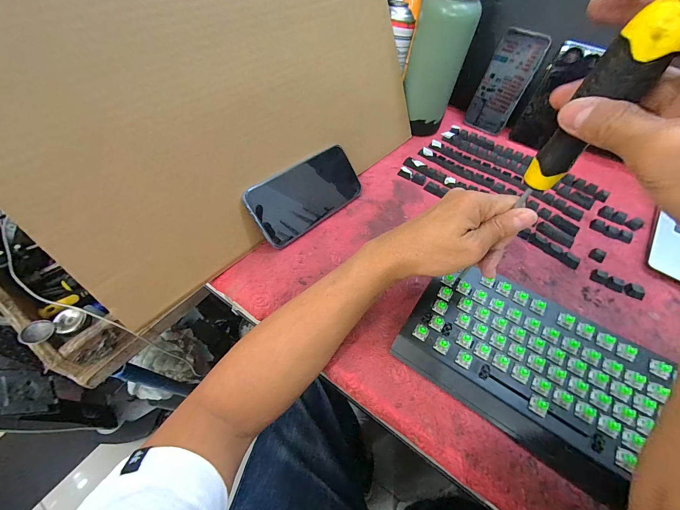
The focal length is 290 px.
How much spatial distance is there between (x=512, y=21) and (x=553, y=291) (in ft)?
1.56

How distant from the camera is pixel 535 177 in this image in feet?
0.69

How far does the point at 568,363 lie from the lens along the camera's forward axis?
289mm

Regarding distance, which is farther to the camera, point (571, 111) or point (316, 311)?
point (316, 311)

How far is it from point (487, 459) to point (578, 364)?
12.9cm

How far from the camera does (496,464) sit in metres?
0.25

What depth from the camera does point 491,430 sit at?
269 millimetres

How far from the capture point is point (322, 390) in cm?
54.6

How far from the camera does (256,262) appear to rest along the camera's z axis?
354 mm

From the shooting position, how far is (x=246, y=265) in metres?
0.35

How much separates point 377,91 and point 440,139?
16.3 cm

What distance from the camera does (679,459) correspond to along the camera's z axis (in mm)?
158

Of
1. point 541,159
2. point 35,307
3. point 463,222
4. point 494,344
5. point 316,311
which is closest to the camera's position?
point 541,159

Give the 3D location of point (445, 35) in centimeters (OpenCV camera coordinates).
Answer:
(16.2, -33.6, 44.5)

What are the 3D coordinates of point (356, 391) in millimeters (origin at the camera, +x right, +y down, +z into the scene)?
(17, 137, 292)

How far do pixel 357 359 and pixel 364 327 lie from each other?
36 millimetres

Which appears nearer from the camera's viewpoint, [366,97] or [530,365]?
[530,365]

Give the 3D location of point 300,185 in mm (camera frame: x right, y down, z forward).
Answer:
(-53, -93, 390)

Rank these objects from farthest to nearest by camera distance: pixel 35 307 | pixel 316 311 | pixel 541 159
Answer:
pixel 35 307 → pixel 316 311 → pixel 541 159

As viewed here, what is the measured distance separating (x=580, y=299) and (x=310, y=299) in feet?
1.12

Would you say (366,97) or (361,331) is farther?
(366,97)

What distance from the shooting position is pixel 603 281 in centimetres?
37.5

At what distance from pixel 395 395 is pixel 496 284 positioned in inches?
6.79
